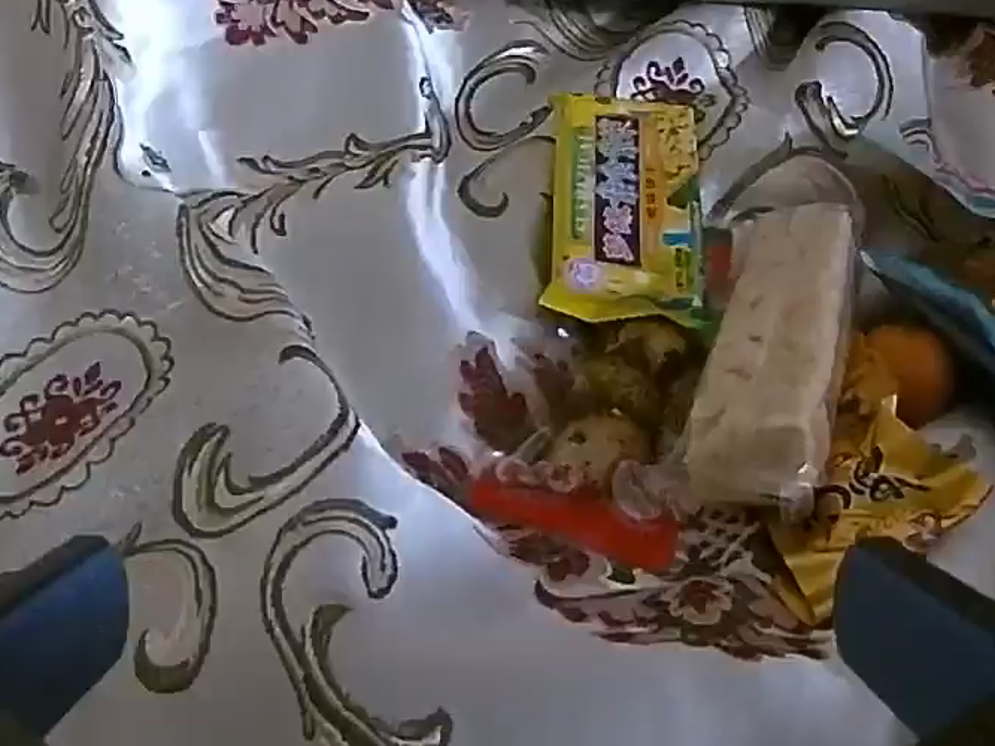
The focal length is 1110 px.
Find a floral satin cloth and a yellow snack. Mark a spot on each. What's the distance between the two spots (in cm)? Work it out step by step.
Floral satin cloth: pixel (63, 142), depth ≈ 35.8 cm
Yellow snack: pixel (625, 155), depth ≈ 39.6 cm
Offset in the image plane ≈ 19.5 cm
Depth offset = 39.6 − 35.8 = 3.8 cm
Straight-line distance = √(offset in the image plane² + depth offset²) = √(19.5² + 3.8²) = 19.9 cm
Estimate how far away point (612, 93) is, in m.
0.436
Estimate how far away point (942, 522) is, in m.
0.274
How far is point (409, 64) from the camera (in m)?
0.426
